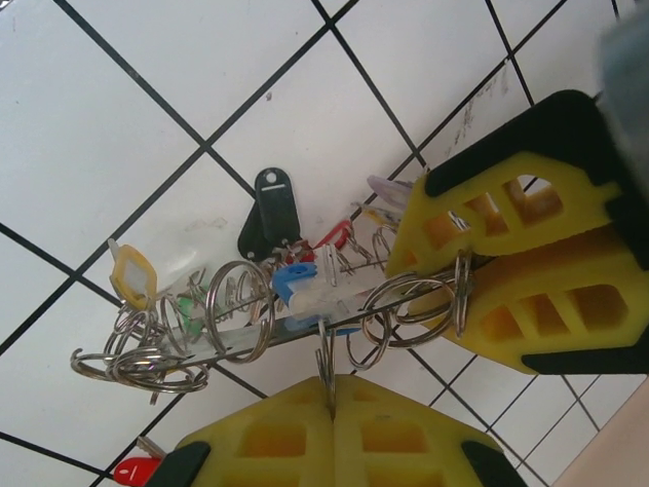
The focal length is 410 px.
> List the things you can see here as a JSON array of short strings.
["yellow and black gripper fingers", "metal rings", "dark plastic tags", "yellow-rimmed tag", "blue plastic piece", "red tag", "long thin strip", "white tiles with dark grout"]
> Is pixel [498, 372] more in the foreground than pixel [35, 441]? (yes/no)
no
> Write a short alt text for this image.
A gripper with yellow fingers by a cluster of key rings and coloured tags over white tiles.
> quick q: pixel [607, 234] farther from cam than the black fob located at [270, 210]? (yes/no)
no
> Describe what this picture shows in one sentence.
Yellow and black gripper fingers are beside a bunch of metal rings and colourful plastic tags, with white tiles and dark grout lines behind them.
